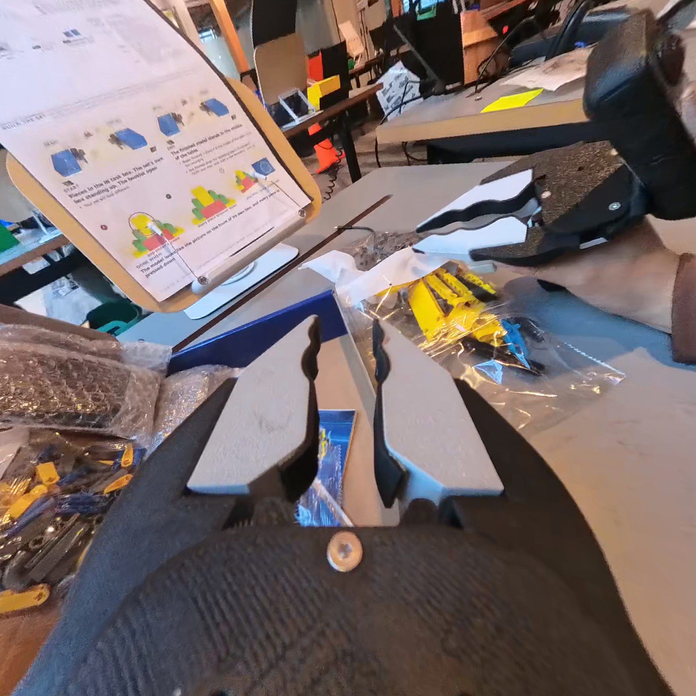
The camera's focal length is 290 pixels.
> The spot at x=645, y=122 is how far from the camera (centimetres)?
14 cm
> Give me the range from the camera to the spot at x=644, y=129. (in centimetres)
15 cm
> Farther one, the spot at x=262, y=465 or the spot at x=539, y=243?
The spot at x=539, y=243
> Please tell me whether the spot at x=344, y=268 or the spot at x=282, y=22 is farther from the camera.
The spot at x=282, y=22
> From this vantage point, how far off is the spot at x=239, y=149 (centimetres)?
44 cm
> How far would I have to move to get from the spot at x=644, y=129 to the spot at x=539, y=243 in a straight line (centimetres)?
7 cm
